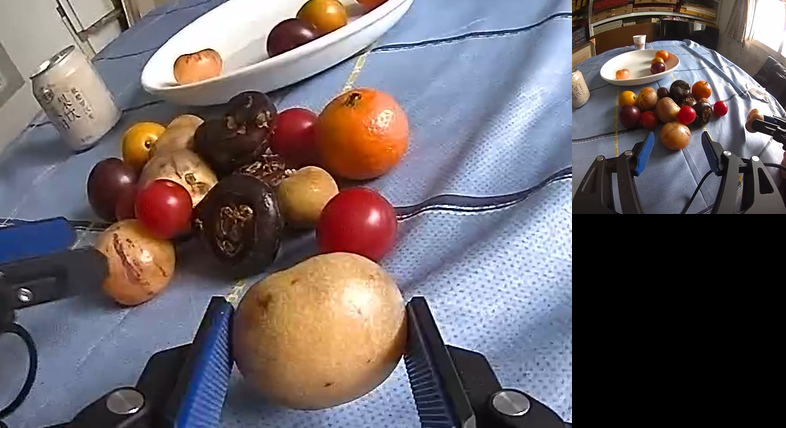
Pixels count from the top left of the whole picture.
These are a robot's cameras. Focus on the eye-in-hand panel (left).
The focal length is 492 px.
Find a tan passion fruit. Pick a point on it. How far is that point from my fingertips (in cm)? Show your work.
Where the fingertips would meet: pixel (325, 321), depth ≈ 12.9 cm
Tan passion fruit: pixel (320, 330), depth ≈ 10.7 cm
Ahead = object depth - fingertip depth = 10.7 - 12.9 = -2.2 cm
Right of the fingertips ≈ -0.1 cm
Down from the fingertips ≈ -0.4 cm
Distance = √(ahead² + right² + down²) = √((-2.2)² + (-0.1)² + (-0.4)²) = 2.2 cm
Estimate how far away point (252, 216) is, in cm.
20.3
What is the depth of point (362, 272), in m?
0.118
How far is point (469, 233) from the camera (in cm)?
18.7
